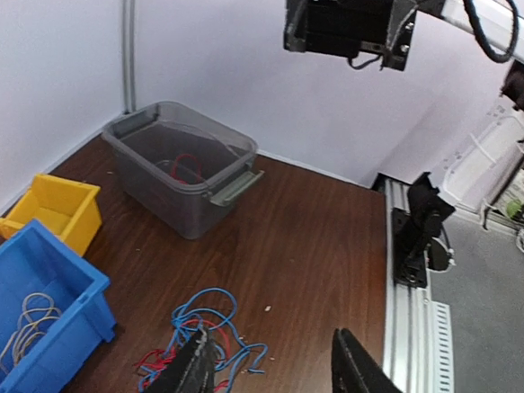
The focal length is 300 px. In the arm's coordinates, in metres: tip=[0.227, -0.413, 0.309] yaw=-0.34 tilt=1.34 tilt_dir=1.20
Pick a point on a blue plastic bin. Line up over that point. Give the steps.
Blue plastic bin: at (31, 263)
Spot straight below the gripper: below the picture
Error right in the picture: about -0.297 m
Error up in the picture: about 0.140 m
Picture right, in the arm's axes = (cos(yaw), sin(yaw)) = (cos(-0.34), sin(-0.34)) = (0.943, -0.333)
Picture up, in the arm's axes = (-sin(yaw), cos(yaw)) = (0.333, 0.943)
Move = error right * picture right + error up * picture up = -0.297 * (0.943, -0.333) + 0.140 * (0.333, 0.943) = (-0.233, 0.231) m
Target = tip + move = (0.227, -0.413) + (-0.233, 0.231) = (-0.006, -0.182) m
Distance to move = sqrt((-0.233)^2 + 0.231^2) = 0.328 m
Lined up before the move (within 0.02 m)? 0.328 >= 0.02, so no
